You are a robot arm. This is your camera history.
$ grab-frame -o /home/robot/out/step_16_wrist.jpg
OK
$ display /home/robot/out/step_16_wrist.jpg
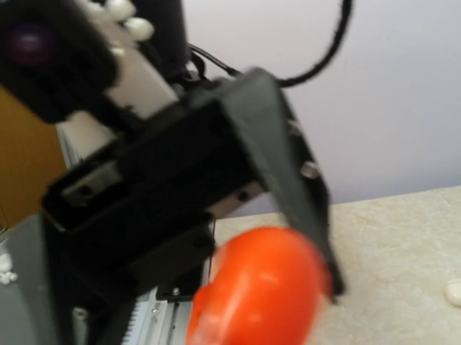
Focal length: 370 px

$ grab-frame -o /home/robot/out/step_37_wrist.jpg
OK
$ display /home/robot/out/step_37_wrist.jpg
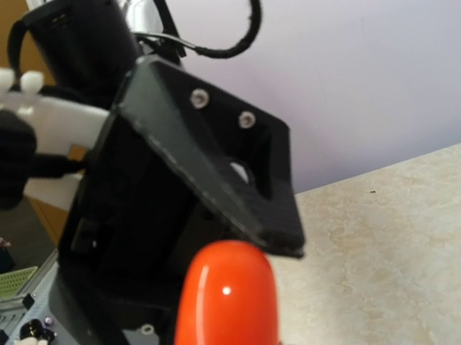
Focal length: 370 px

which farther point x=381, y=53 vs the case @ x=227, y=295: Point x=381, y=53.
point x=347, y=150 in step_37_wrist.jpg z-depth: 0.785 m.
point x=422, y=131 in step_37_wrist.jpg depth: 0.755 m.
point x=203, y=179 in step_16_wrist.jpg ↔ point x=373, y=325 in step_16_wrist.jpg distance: 0.391 m.
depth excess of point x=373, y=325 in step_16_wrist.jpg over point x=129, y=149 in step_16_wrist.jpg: 0.297 m.
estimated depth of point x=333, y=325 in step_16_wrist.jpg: 0.448 m.
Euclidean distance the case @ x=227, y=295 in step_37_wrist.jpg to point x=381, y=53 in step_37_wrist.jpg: 0.750 m.
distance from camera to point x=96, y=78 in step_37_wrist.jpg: 0.193 m.
